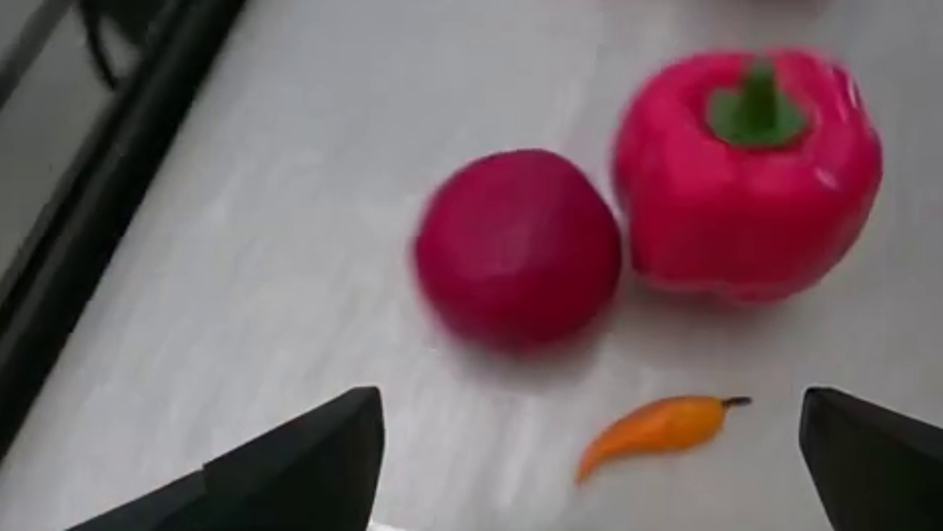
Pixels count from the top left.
Input: When the round tomato at pixel (x=517, y=249) is pulled away from the lumpy bell pepper at pixel (x=745, y=145), which side of the round tomato at pixel (x=517, y=249) goes last, right or left?
Output: right
Input: If someone at the camera is told to take the leftmost of the two, which do they pick, the lumpy bell pepper at pixel (x=745, y=145) or the round tomato at pixel (x=517, y=249)?
Output: the round tomato
Input: After flipping this image so left swaps with right, is the small orange chili pepper at pixel (x=655, y=429) on the right or left?
Output: left
Input: Would the NumPy slice img[:, :img.shape[1] // 2] include the small orange chili pepper at pixel (x=655, y=429)?
Output: no
